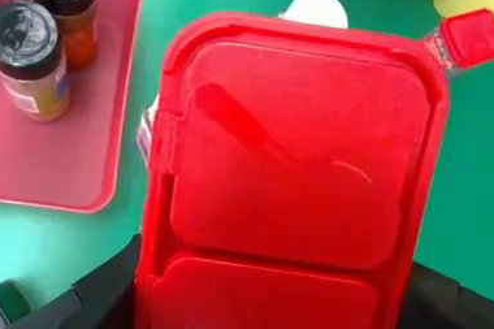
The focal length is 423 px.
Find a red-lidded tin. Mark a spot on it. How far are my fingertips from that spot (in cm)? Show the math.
Where the fingertips would meet: at (248, 255), depth ≈ 11.0 cm
Red-lidded tin: at (288, 199), depth ≈ 7.1 cm
Forward = object depth - fingertip depth = 7.1 - 11.0 = -3.9 cm
Right of the fingertips ≈ 0.3 cm
Down from the fingertips ≈ -1.6 cm
Straight-line distance = sqrt(forward^2 + right^2 + down^2) = sqrt((-3.9)^2 + 0.3^2 + (-1.6)^2) = 4.2 cm
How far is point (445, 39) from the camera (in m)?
0.37
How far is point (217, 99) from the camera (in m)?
0.07
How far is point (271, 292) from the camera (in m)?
0.07
